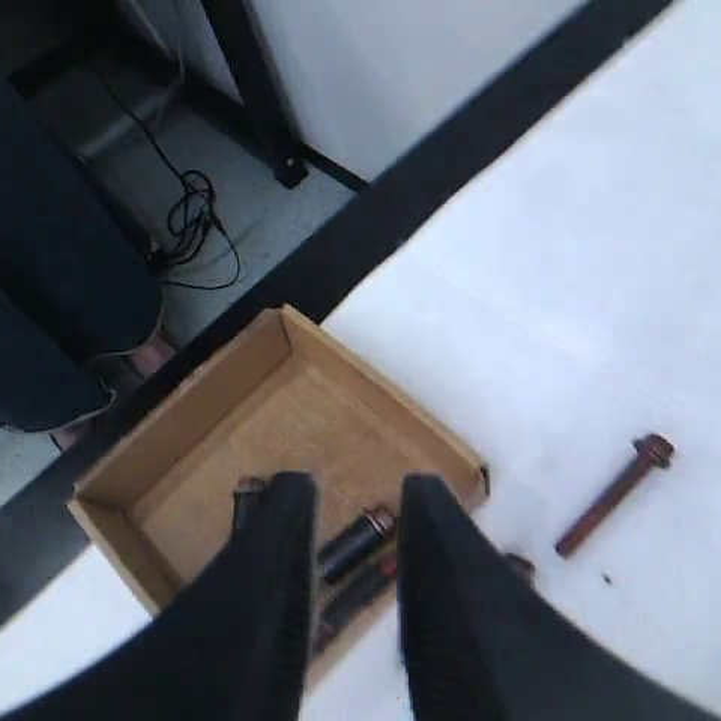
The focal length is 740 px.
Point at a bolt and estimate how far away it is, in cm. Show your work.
Location: (615, 494)
Opposite edges: (556, 541), (666, 440)
Apparent size = sqrt((666 - 556)**2 + (541 - 440)**2) = 149 px
Physical size ~ 7.0 cm
Depth = focal length * physical size / apparent size = 740 * 7.0 / 149 = 34.8 cm
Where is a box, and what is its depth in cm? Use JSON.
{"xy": [229, 434], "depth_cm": 42.5}
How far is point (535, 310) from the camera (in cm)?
42.3
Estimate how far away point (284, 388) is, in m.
0.433
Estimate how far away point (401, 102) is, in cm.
113.6
